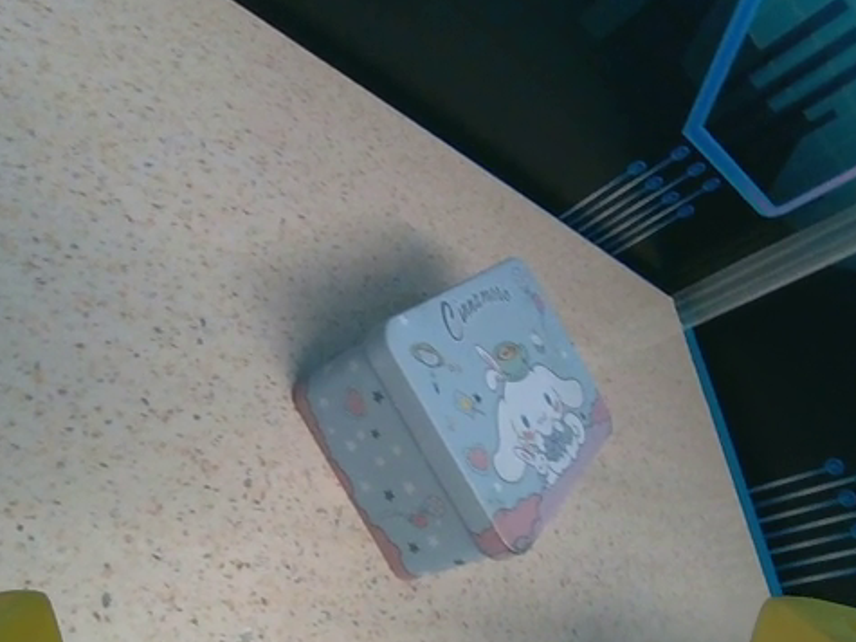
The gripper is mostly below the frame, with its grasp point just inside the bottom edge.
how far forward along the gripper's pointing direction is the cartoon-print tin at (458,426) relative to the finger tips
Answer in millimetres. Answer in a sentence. The gripper's remaining advance to be level with the cartoon-print tin is 220 mm.
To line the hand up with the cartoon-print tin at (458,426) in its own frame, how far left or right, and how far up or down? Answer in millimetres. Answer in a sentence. The sideways and vertical offset from the gripper's axis to the cartoon-print tin at (458,426) is 26 mm to the right and 103 mm down.
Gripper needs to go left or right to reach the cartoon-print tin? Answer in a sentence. For alignment with the cartoon-print tin, the direction of travel is right.
